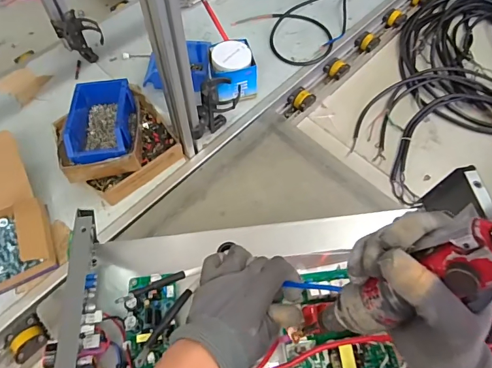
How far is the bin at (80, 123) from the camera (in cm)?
73.4
